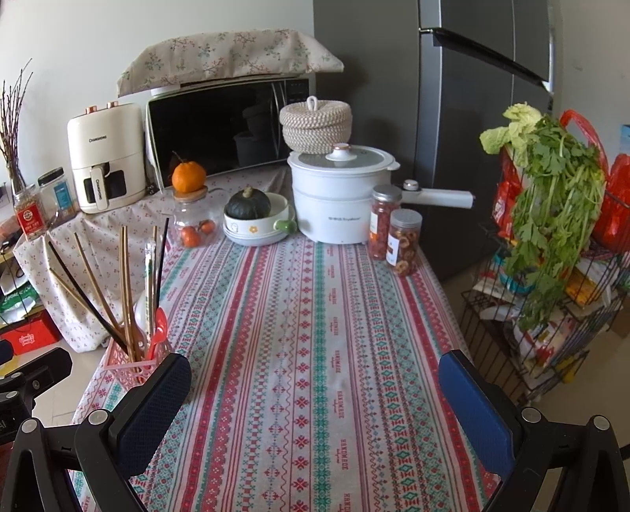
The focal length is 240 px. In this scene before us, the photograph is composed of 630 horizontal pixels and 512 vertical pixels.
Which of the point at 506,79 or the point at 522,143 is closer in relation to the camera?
the point at 522,143

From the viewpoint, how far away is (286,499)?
236 millimetres

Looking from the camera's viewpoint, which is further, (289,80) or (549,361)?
(289,80)

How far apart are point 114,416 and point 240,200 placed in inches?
24.02

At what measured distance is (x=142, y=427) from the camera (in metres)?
0.065

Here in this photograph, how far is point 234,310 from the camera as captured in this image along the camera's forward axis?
0.495 meters

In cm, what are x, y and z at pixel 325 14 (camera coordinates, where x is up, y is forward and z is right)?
(93.0, 78.7, 3.2)

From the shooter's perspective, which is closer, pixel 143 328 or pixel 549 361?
pixel 143 328

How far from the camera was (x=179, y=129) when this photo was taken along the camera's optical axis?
62.9 centimetres

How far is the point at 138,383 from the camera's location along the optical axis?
0.952 ft

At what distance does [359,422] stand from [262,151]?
2.398 feet

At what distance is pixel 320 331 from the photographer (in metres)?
0.452

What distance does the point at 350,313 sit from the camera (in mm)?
484

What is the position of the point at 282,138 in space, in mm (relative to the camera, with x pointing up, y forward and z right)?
(371, 796, -101)

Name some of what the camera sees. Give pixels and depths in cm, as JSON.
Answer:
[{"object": "squash", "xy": [252, 217], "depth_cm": 62.6}, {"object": "patterned tablecloth", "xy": [315, 354], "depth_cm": 41.4}, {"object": "white pot", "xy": [338, 196], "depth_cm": 57.0}, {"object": "pink perforated holder", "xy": [136, 367], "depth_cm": 27.4}, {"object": "fridge", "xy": [472, 117], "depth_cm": 66.9}, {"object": "orange", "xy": [189, 177], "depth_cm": 59.8}]

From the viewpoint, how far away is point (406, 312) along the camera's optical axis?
1.558ft

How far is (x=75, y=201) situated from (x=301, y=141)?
699mm

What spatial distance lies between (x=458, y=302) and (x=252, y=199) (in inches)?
28.81
